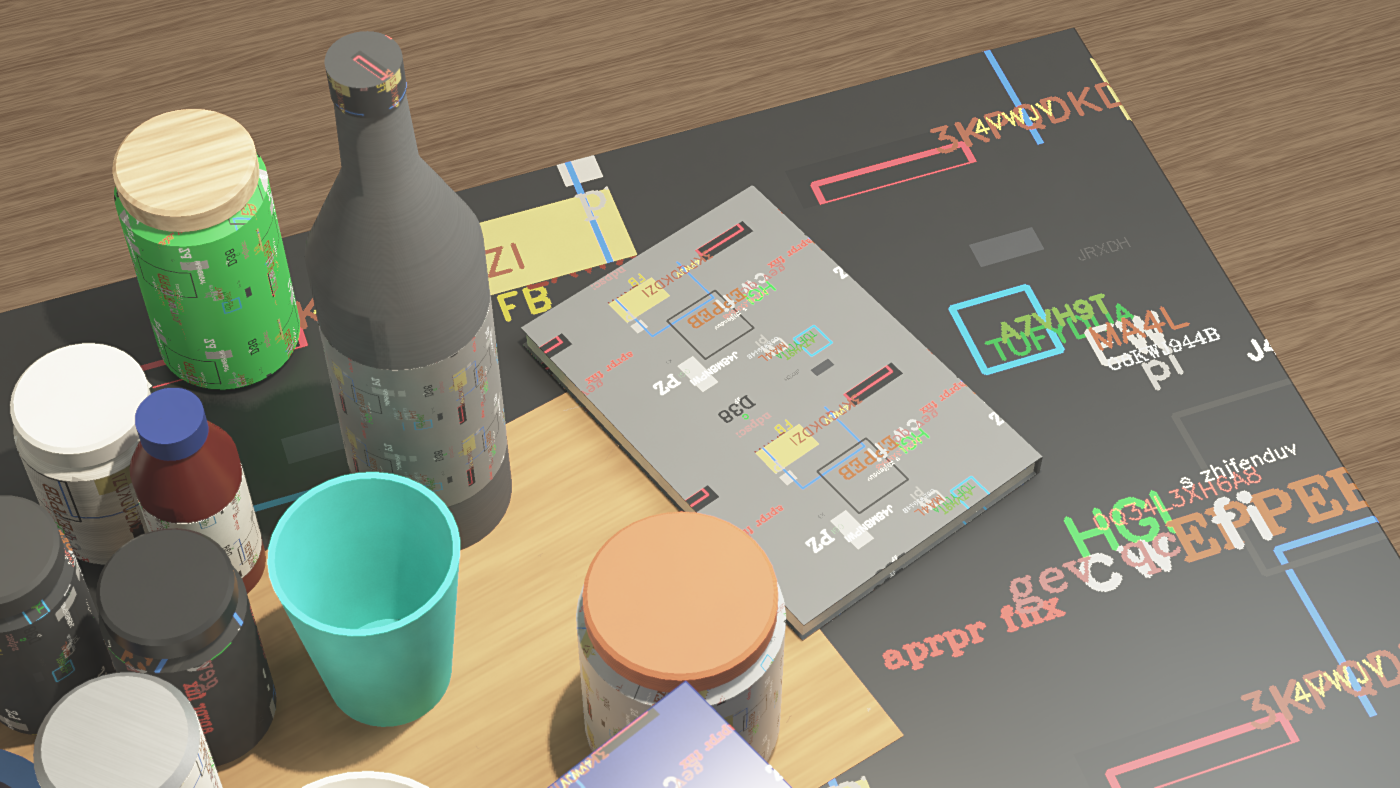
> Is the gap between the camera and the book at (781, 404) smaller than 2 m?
Yes.
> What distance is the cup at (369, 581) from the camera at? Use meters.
1.109
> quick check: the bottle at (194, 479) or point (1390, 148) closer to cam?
bottle at (194, 479)
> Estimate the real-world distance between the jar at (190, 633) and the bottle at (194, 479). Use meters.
0.089
